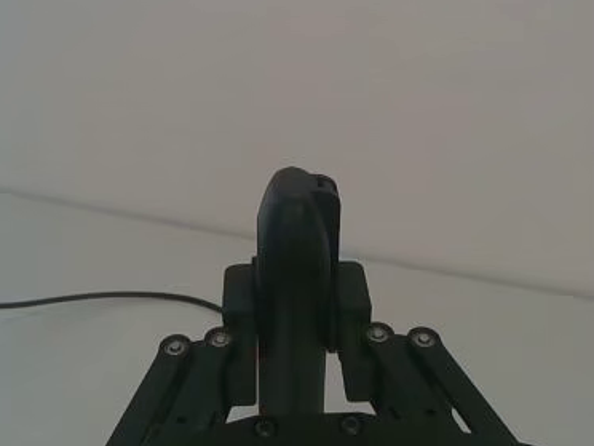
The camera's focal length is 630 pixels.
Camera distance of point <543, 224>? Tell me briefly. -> 51.8 centimeters.
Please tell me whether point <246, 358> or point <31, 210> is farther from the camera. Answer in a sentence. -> Point <31, 210> sits farther back.
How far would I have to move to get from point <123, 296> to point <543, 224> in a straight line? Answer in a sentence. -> I'd say 36.0 centimeters.
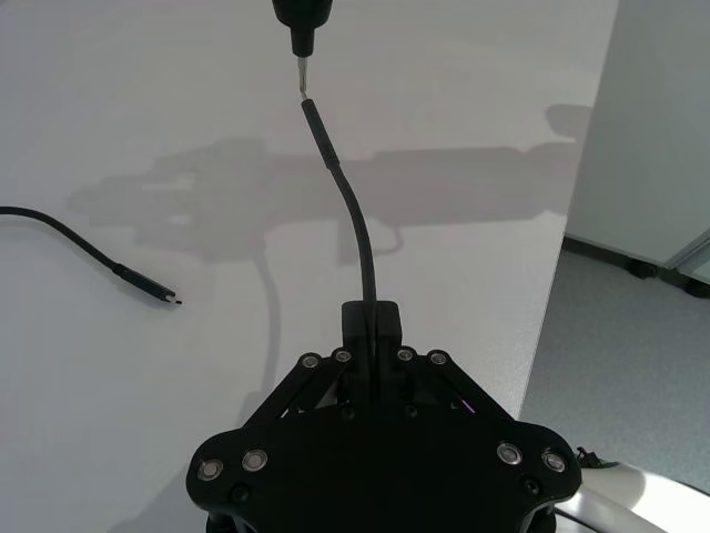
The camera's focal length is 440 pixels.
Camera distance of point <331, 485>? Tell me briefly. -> 9.7 centimeters.
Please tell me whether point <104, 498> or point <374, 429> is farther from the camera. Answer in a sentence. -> Point <104, 498> sits farther back.
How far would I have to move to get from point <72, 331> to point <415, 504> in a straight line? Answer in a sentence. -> I'd say 21.5 centimeters.
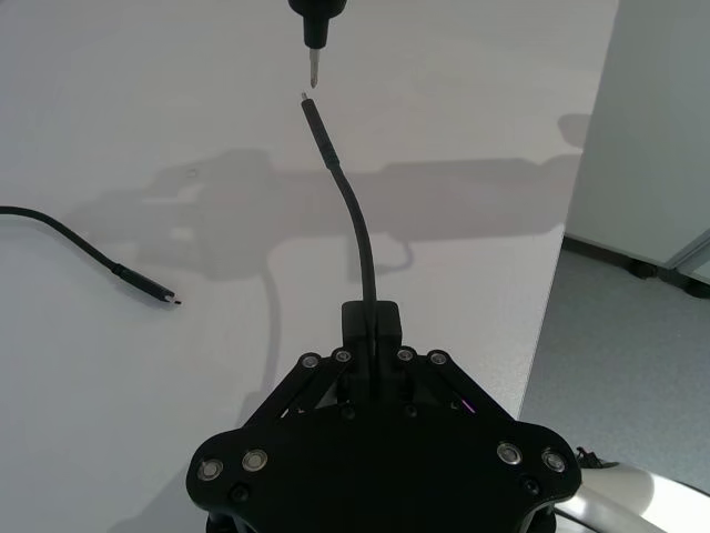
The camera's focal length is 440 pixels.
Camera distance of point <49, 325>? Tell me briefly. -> 23.1 centimeters.
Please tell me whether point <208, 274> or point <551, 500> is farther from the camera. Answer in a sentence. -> Point <208, 274> sits farther back.
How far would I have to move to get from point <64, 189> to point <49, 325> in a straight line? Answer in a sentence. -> I'd say 10.0 centimeters.
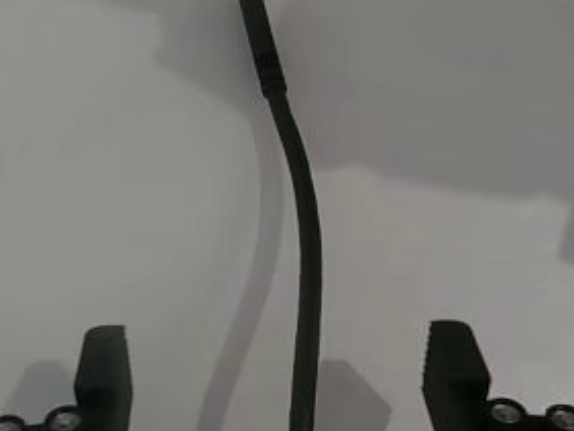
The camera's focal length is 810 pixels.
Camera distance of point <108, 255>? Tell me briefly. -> 19.4 centimeters.
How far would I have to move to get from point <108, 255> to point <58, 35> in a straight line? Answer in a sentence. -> I'd say 6.8 centimeters.
